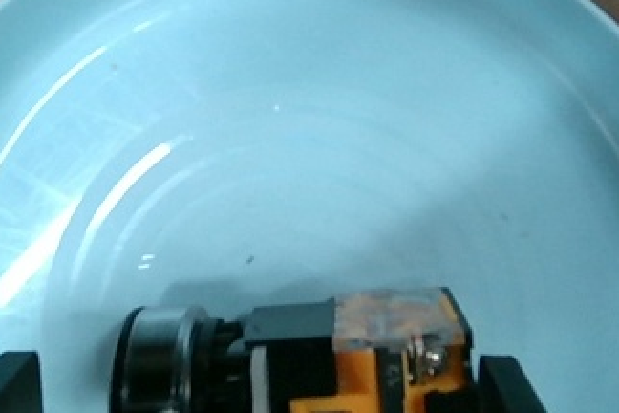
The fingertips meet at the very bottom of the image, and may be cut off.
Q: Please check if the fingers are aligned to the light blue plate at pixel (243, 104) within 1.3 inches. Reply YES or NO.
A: NO.
